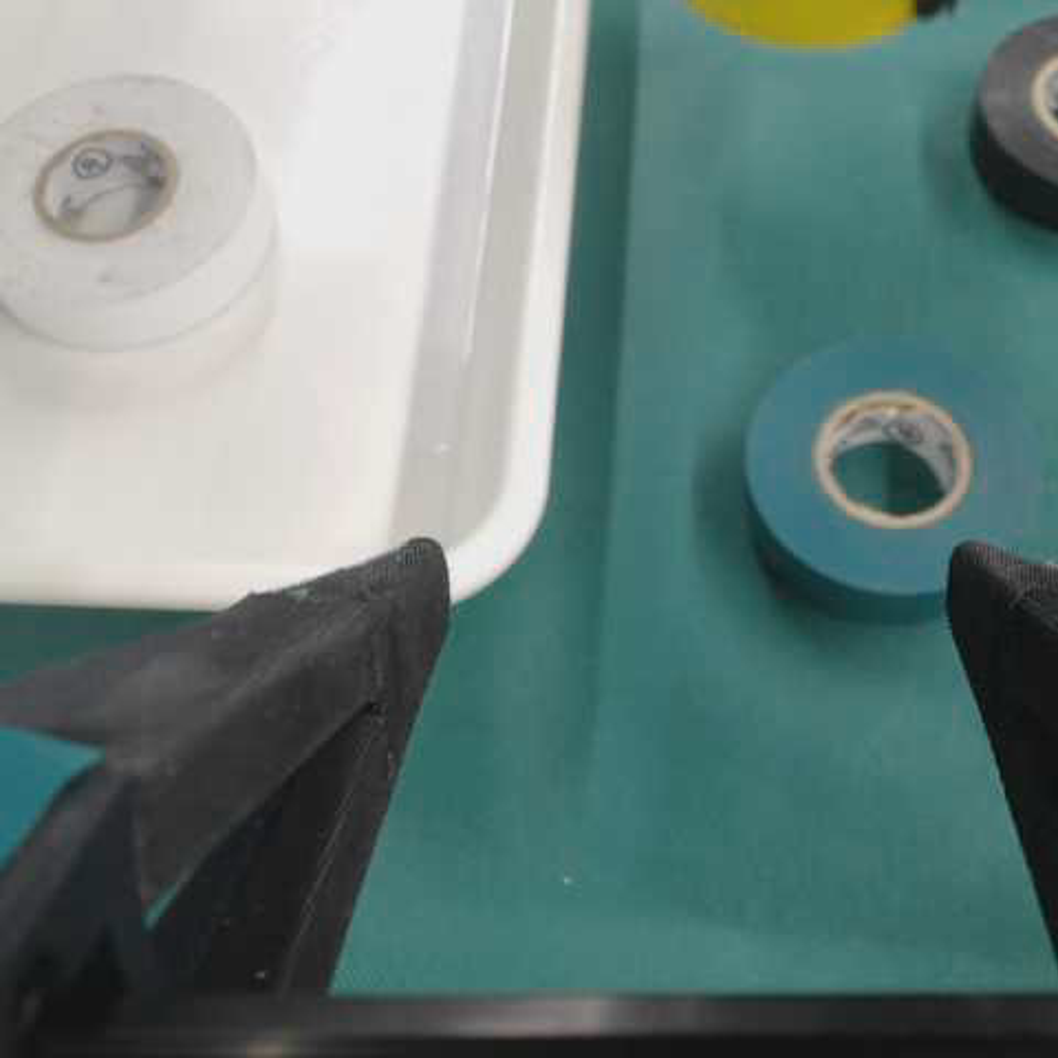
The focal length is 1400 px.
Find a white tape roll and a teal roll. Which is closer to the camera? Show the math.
White tape roll: at (135, 197), depth ≈ 36.9 cm
Teal roll: at (869, 563), depth ≈ 32.0 cm
Comparison: 32.0 < 36.9
Answer: teal roll
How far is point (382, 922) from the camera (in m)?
0.300
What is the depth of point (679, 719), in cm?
32.2
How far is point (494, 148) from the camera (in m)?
0.395
